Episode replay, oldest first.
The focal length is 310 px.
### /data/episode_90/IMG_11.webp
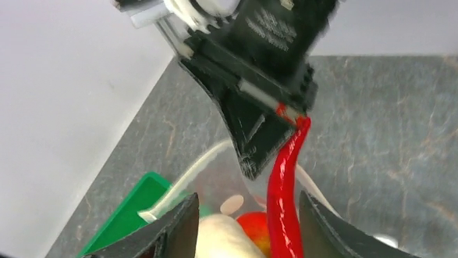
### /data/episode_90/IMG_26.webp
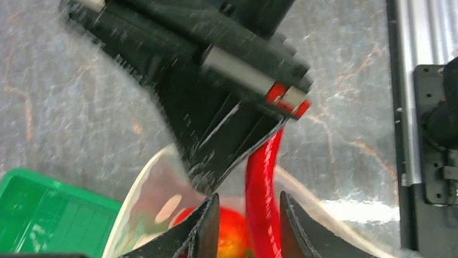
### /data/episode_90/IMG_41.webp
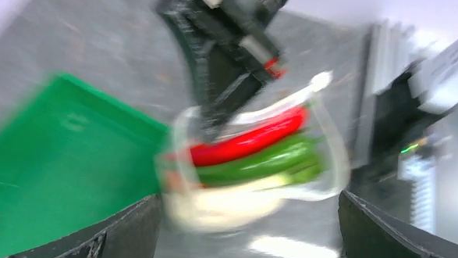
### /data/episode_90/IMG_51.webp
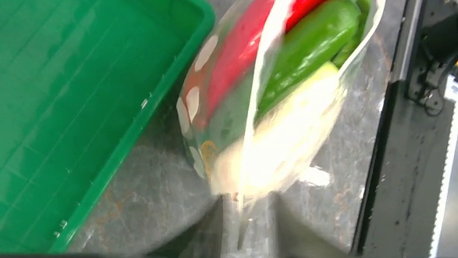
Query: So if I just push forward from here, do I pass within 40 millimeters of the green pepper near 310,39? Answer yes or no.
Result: No.
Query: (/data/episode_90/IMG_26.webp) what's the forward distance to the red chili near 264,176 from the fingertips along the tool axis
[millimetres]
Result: Around 26 millimeters.
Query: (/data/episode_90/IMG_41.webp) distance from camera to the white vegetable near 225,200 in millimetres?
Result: Around 296 millimeters.
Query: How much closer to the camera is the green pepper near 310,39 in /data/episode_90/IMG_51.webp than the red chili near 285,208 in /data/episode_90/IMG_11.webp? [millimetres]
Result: 58 millimeters.
